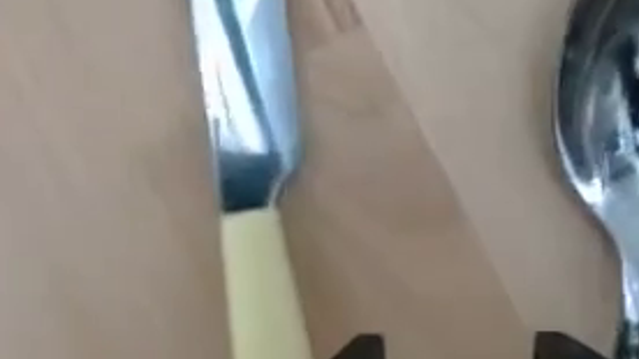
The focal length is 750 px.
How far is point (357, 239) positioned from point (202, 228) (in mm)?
27

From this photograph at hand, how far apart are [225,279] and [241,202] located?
0.014m

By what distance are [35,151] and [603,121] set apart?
9.7 centimetres

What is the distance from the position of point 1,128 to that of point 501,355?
0.316ft

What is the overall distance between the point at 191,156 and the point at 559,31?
6.8cm

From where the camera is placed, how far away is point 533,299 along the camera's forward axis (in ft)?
0.420

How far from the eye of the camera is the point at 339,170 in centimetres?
13.1

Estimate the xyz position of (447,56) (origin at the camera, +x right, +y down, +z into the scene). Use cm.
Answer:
(2.3, -2.1, 13.0)

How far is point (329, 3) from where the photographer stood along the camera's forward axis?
0.433ft

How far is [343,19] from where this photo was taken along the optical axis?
5.18 inches

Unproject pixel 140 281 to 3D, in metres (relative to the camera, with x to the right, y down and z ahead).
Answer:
(-0.031, 0.018, 0.134)

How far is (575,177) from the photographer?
12.2cm

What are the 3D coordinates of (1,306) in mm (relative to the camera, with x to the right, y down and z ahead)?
(-56, 23, 136)

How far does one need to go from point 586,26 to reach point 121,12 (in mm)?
79

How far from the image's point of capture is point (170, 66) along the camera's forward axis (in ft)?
0.439

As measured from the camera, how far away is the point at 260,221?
129 millimetres

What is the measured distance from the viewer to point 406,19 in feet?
0.429

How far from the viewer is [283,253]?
129mm
